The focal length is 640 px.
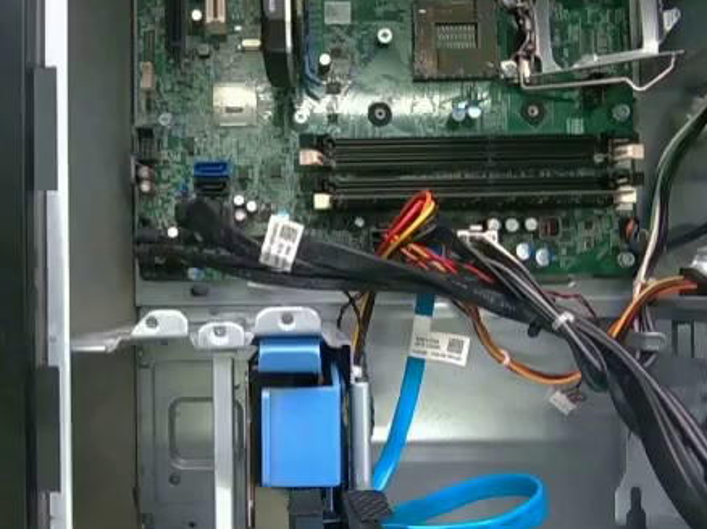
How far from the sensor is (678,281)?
0.970 feet

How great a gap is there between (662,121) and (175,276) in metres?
0.256

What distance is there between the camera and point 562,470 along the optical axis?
0.334 meters

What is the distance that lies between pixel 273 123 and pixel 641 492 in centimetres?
23.2

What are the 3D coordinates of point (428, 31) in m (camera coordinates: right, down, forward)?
(0.036, -0.114, 0.320)

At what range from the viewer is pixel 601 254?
0.324 meters

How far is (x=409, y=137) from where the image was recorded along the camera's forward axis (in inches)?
12.29

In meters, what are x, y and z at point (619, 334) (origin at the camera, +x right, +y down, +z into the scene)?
(0.119, 0.032, 0.301)

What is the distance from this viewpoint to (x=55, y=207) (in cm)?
15.7

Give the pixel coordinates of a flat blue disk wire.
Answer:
(467, 500)

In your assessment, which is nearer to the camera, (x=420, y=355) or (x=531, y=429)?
(x=420, y=355)

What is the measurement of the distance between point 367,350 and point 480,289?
0.085 metres

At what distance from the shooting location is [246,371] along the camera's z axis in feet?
0.578

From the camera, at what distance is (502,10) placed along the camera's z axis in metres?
0.324

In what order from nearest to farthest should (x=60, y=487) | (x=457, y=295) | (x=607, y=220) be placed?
(x=60, y=487)
(x=457, y=295)
(x=607, y=220)

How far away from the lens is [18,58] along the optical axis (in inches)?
5.95

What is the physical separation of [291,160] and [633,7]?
0.179 metres

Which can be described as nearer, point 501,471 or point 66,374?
point 66,374
